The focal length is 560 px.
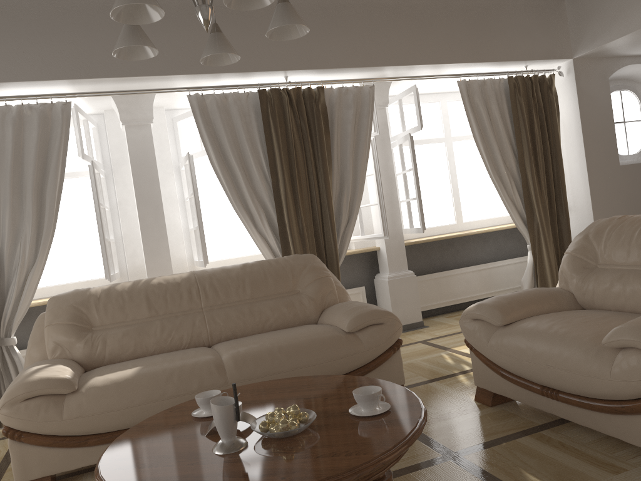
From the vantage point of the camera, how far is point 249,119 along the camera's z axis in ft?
14.4

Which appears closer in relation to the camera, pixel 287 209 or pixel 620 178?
pixel 287 209

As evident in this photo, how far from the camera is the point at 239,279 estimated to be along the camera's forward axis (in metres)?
3.59

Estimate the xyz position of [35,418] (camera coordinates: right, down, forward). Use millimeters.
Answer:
(-1321, 822, 2572)

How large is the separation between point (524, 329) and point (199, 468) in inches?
65.0

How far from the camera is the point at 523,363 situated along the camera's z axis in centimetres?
257

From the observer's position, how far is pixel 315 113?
14.6 feet

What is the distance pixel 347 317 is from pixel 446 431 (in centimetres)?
86

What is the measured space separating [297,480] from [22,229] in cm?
318

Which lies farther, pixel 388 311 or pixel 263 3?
pixel 388 311

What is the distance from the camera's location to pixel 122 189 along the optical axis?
4.73 meters

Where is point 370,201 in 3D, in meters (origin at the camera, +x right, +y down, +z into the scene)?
(0.48, -0.37, 5.29)

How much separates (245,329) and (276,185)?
4.46 ft

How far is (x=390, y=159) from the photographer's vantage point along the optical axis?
17.0 feet

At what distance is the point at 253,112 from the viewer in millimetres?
4381

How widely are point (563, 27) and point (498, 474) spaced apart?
449 cm

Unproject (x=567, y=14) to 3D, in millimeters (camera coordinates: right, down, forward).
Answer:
(2325, -2125, 5226)

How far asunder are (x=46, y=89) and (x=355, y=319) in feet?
8.92

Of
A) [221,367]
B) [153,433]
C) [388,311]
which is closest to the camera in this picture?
[153,433]

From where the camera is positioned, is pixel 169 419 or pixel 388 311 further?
pixel 388 311

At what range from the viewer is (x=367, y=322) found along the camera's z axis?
318 centimetres

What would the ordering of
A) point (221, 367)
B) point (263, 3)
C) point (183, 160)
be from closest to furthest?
point (263, 3) → point (221, 367) → point (183, 160)

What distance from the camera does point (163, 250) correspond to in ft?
14.7
